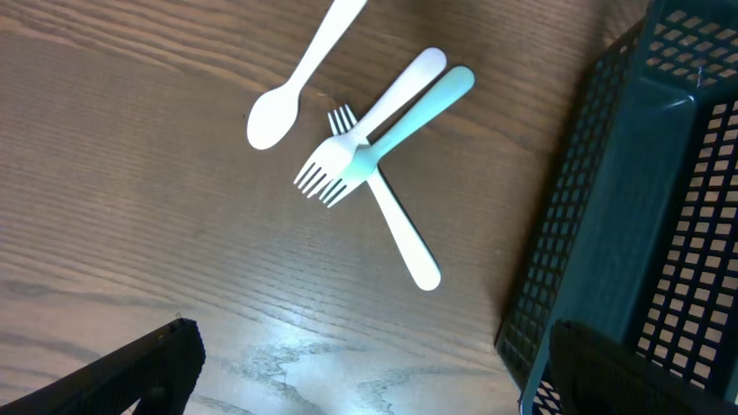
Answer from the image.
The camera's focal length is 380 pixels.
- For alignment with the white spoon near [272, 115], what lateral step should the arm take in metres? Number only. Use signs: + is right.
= -0.078
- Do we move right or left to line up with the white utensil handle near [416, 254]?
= right
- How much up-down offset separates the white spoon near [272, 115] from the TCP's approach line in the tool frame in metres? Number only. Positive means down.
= -0.008
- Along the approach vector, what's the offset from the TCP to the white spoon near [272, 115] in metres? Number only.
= 0.226
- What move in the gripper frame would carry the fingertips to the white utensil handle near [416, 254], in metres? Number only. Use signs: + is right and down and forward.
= [0.037, 0.096, 0.187]
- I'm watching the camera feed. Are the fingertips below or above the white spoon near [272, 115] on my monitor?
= below
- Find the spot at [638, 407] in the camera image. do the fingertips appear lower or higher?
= higher
